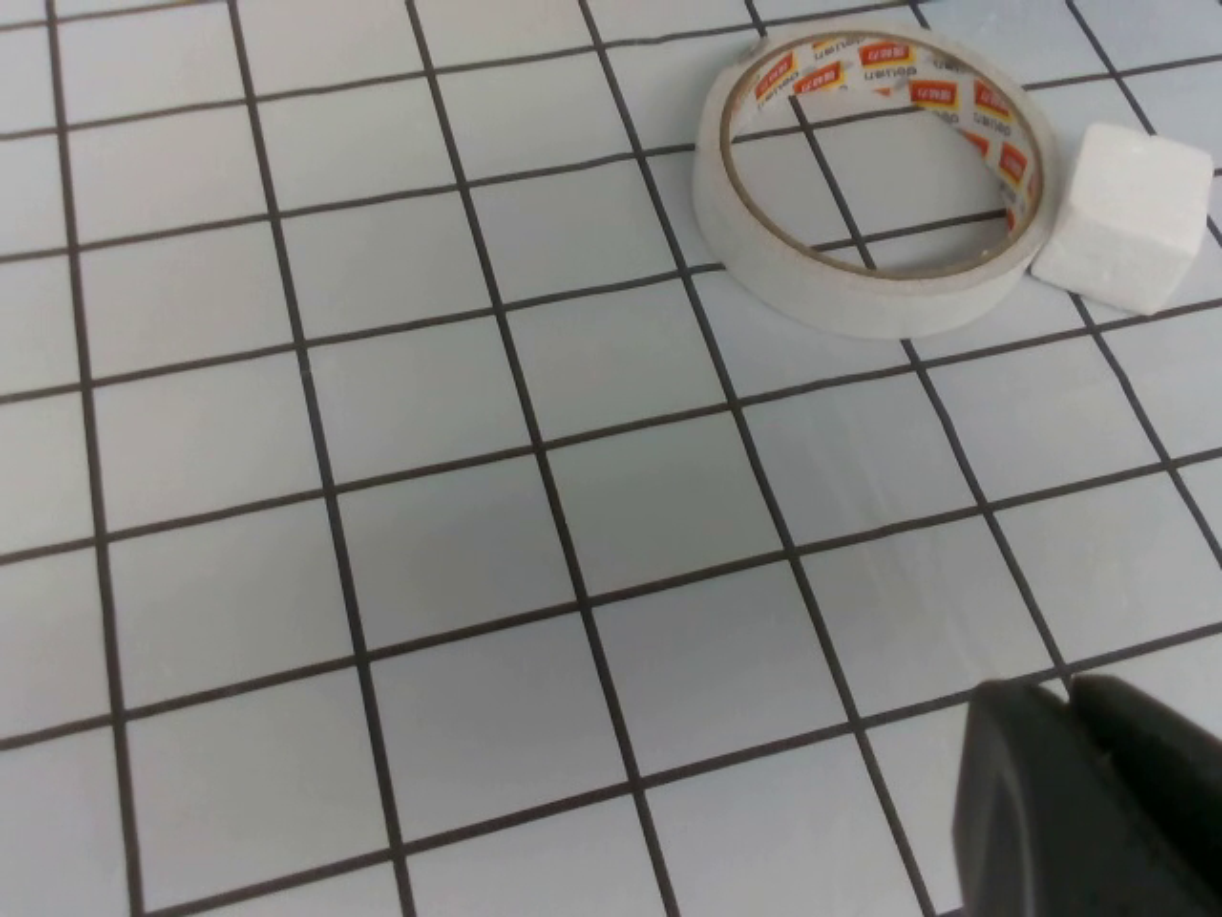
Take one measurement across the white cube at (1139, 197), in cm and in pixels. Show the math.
Physical size ~ 5.0 cm
Edge pixels: (1098, 301), (1163, 138)
Size in pixels = sqrt((1163 - 1098)**2 + (301 - 138)**2) = 175 px
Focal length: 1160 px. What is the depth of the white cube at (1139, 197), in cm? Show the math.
Depth = focal length * physical size / size in pixels = 1160 * 5.0 / 175 = 33.1 cm
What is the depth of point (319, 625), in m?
0.27
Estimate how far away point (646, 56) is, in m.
0.37
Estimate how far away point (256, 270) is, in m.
0.32
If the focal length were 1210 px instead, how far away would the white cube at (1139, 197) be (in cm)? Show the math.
Depth = focal length * physical size / size in pixels = 1210 * 5.0 / 175 = 34.6 cm
